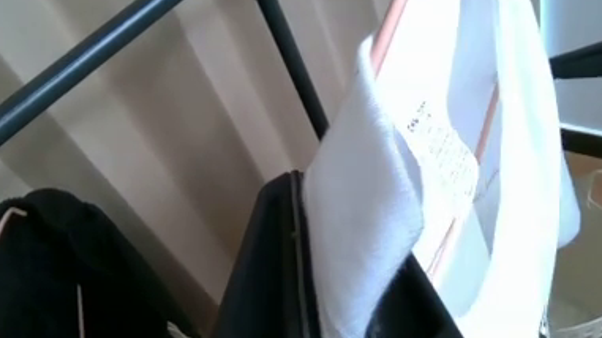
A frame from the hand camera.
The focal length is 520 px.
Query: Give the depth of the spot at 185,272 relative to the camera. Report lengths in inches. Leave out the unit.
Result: 31.4
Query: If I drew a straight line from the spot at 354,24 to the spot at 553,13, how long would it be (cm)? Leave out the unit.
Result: 63.5
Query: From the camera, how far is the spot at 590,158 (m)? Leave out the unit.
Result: 1.191
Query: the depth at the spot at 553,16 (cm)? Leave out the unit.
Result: 115.5
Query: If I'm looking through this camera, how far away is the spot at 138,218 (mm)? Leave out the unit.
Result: 709
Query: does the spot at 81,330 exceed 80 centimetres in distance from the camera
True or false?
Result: False
